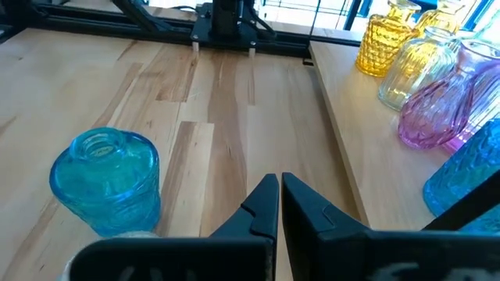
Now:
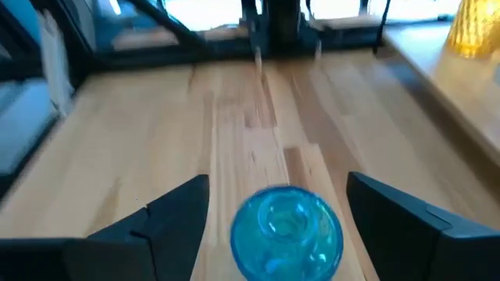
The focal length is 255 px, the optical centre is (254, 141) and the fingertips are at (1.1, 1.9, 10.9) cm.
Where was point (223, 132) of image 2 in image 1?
[133, 98]
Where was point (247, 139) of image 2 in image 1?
[153, 107]
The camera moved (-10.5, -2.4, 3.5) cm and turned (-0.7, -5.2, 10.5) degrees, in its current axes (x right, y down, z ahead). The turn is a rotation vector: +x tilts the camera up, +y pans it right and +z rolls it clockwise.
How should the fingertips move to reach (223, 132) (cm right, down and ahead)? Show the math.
In image 1: (133, 98)
Lens distortion: small
With the camera's turn undone = (133, 98) rotated by (0.7, 5.2, -10.5) degrees = (154, 116)
Parallax in x = 154 - 223 = -69 px
Pixels from centre = 154 - 254 = -100 px
Depth = (focal length * move right - pixels from centre * move ahead) / parallax = (255 * (-10.5) - (-100) * 3.5) / (-69) = (-2677.5 - (-350)) / (-69) = -2327.5 / (-69) = 33.7 cm
Right of the camera = (x - centre x) * depth / focal length = (223 - 254) * 33.7 / 255 = -4.1 cm
Down from the camera = (y - centre y) * depth / focal length = (132 - 141) * 33.7 / 255 = -1.2 cm
Offset = (right, down, depth) - fingertips = (-4.1, -1.2, 33.7) - (1.1, 1.9, 10.9) = (-5.2, -3.1, 22.8) cm
Would closing now pinch that exact spot? no
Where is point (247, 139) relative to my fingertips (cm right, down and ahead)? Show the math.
In image 1: (153, 107)
Lens distortion: small
With the camera's turn undone = (153, 107) rotated by (0.7, 5.2, -10.5) degrees = (174, 121)
Parallax in x = 174 - 247 = -73 px
Pixels from centre = 174 - 254 = -80 px
Depth = (focal length * move right - pixels from centre * move ahead) / parallax = (255 * (-10.5) - (-80) * 3.5) / (-73) = (-2677.5 - (-280)) / (-73) = -2397.5 / (-73) = 32.8 cm
Right of the camera = (x - centre x) * depth / focal length = (247 - 254) * 32.8 / 255 = -0.9 cm
Down from the camera = (y - centre y) * depth / focal length = (139 - 141) * 32.8 / 255 = -0.3 cm
Offset = (right, down, depth) - fingertips = (-0.9, -0.3, 32.8) - (1.1, 1.9, 10.9) = (-2.0, -2.2, 21.9) cm
Would closing now pinch that exact spot? no
